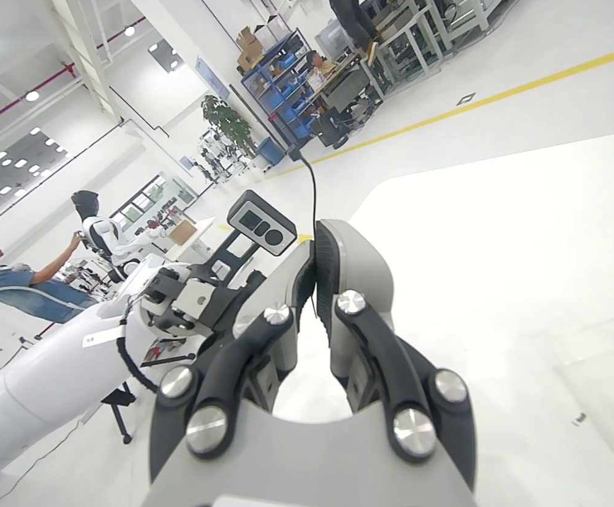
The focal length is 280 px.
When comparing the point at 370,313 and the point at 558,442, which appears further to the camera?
the point at 558,442

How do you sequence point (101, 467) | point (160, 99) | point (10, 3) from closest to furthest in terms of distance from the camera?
1. point (101, 467)
2. point (10, 3)
3. point (160, 99)

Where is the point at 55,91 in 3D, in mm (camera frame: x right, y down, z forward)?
(-4997, -3249, 5371)

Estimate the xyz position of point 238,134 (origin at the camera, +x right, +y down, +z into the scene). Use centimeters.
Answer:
(-127.7, -223.8, 498.7)

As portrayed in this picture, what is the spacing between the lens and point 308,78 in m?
3.736

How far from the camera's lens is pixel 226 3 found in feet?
12.370

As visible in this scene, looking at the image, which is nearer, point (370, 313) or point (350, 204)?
point (370, 313)

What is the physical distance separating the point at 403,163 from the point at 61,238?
650.1cm

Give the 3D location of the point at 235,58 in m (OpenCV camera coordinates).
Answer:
(-1.077, -2.970, 3.986)

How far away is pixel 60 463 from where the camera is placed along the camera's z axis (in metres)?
2.565

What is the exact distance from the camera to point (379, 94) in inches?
140.52

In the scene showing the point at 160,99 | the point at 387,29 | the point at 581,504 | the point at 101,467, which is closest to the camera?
the point at 581,504

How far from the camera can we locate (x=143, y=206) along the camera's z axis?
5.712 metres

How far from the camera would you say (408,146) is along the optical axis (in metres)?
2.355

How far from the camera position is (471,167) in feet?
1.657

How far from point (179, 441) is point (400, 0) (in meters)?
4.396

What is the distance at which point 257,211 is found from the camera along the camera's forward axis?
0.848ft

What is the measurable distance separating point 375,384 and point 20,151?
303.47 inches

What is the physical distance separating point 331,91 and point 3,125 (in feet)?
19.758

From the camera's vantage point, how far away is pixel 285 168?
4771mm

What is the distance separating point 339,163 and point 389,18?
1848 millimetres

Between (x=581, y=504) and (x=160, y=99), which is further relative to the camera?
(x=160, y=99)

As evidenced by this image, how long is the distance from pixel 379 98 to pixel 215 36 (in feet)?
8.454
